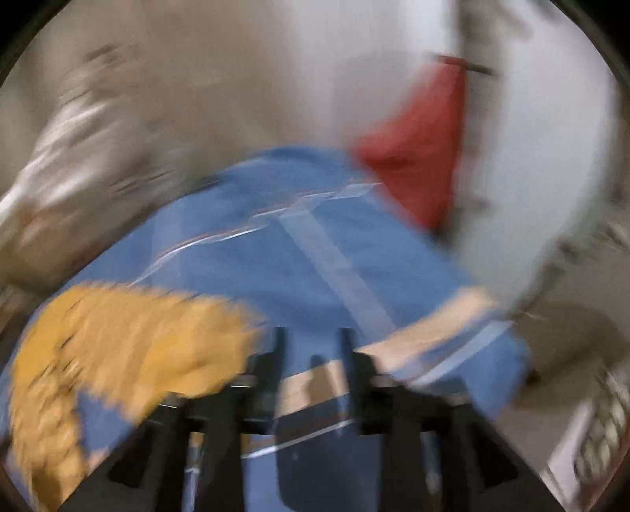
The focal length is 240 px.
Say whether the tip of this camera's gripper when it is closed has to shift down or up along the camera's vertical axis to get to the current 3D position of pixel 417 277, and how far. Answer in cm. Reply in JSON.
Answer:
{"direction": "up", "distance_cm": 3.0}

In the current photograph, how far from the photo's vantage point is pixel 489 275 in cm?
66.2

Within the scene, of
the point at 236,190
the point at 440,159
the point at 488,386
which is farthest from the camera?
the point at 440,159

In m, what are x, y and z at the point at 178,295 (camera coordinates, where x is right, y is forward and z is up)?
(-0.136, 0.221, -0.026)

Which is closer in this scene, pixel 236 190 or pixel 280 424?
pixel 280 424

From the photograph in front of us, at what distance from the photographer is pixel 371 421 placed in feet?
0.211

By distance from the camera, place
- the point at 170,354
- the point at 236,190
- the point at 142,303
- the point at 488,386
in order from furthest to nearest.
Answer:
the point at 236,190 → the point at 142,303 → the point at 170,354 → the point at 488,386

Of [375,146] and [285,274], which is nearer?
[285,274]

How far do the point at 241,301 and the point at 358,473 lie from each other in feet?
0.566

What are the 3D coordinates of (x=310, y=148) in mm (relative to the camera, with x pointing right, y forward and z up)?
(-1, 338, 186)

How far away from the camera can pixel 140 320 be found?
0.209 metres

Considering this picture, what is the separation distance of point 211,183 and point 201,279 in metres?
0.209

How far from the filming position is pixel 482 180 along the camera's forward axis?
50.5 cm

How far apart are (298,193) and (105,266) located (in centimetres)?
33.4

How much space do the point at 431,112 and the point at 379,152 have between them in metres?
0.136

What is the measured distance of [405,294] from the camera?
0.638 ft

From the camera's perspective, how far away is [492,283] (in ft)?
2.193

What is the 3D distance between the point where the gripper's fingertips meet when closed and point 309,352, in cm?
5.5

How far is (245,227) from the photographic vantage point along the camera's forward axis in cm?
27.4

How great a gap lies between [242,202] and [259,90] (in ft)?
0.821

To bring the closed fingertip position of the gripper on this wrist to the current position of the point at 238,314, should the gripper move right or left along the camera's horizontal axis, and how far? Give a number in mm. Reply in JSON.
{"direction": "left", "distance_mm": 65}

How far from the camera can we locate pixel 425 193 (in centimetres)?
45.8

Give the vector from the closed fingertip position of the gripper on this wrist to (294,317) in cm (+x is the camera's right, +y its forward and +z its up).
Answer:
(-1.5, 6.9, -0.2)

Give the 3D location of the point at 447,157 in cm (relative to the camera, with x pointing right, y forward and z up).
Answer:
(26.9, 38.5, 22.2)

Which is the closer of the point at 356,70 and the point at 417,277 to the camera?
the point at 417,277

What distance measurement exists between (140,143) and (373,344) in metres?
0.405

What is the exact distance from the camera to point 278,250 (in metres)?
0.246
